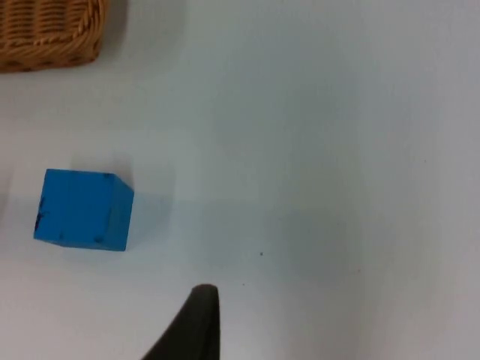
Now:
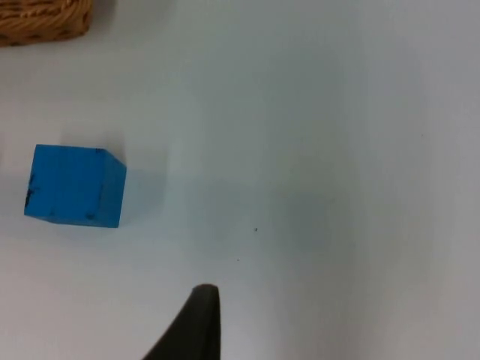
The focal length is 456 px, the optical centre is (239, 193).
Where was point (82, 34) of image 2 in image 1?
[92, 60]
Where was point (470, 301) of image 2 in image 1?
[477, 327]
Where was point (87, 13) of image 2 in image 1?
[98, 40]
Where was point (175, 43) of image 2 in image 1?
[182, 69]
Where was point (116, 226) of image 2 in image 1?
[123, 249]
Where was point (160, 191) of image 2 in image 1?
[167, 214]
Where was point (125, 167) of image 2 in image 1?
[133, 191]
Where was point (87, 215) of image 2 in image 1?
[95, 239]
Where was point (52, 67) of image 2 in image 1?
[62, 93]
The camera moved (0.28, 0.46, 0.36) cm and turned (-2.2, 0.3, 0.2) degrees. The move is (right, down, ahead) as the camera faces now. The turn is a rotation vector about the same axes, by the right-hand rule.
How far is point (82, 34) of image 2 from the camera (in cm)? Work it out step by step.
Same point in image 1: (92, 60)
Lens distortion: small
Without the rotation = (92, 60) rotated by (2.2, -0.3, -0.2) degrees = (87, 41)
Shift in y = 41 − 34 = 7 px, too small to triangulate
Estimated depth ≈ 37.9 cm
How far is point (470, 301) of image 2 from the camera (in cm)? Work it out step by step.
Same point in image 1: (477, 327)
Lens distortion: small
Without the rotation = (477, 327) rotated by (2.2, -0.3, -0.2) degrees = (472, 307)
Shift in y = 307 − 301 = 6 px, too small to triangulate
Estimated depth ≈ 32.6 cm
